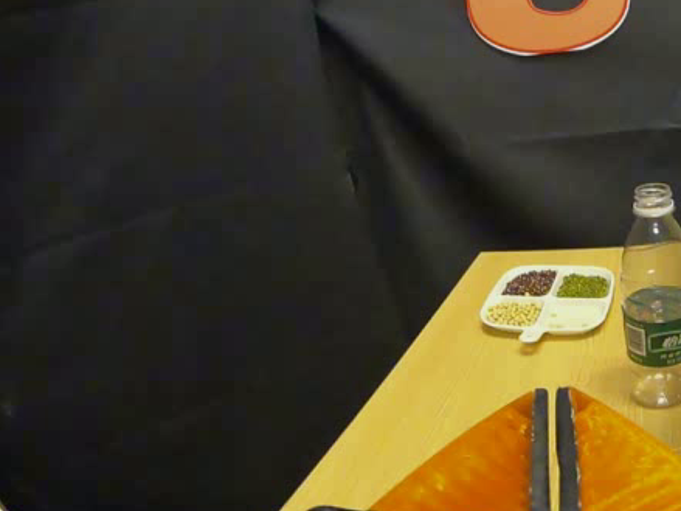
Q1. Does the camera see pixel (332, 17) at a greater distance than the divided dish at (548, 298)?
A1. Yes.

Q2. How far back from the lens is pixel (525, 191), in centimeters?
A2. 73.0 cm from the camera.

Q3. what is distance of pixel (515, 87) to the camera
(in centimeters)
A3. 67.9 cm or so.

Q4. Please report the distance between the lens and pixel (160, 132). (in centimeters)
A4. It's roughly 66.7 cm from the lens.

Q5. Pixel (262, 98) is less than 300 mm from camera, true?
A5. No.

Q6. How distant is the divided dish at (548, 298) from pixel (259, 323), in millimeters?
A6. Just about 463 mm.

